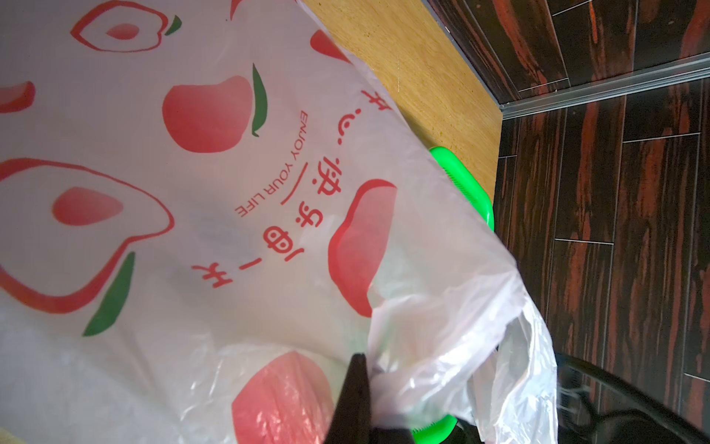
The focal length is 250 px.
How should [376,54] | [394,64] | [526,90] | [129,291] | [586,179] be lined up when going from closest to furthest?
[129,291], [376,54], [394,64], [586,179], [526,90]

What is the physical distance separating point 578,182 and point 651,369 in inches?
15.87

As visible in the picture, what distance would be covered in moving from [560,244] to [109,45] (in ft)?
2.726

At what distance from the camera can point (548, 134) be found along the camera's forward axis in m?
0.693

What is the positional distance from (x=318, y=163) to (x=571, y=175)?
75.6 centimetres

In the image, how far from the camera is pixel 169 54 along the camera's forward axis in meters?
0.155

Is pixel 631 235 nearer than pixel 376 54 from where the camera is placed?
No

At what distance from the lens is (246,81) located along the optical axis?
0.512 feet

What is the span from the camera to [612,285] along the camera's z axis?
0.564 m

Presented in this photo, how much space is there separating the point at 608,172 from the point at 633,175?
42mm

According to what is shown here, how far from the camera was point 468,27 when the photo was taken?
0.509m

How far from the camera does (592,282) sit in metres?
0.589

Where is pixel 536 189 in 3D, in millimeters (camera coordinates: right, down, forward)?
(475, -94, 695)

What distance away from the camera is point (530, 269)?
68.1 centimetres

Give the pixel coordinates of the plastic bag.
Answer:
(215,215)

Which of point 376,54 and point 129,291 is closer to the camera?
point 129,291

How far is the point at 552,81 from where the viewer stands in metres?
0.632

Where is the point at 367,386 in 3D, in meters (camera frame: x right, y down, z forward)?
(0.000, 0.044, 0.072)
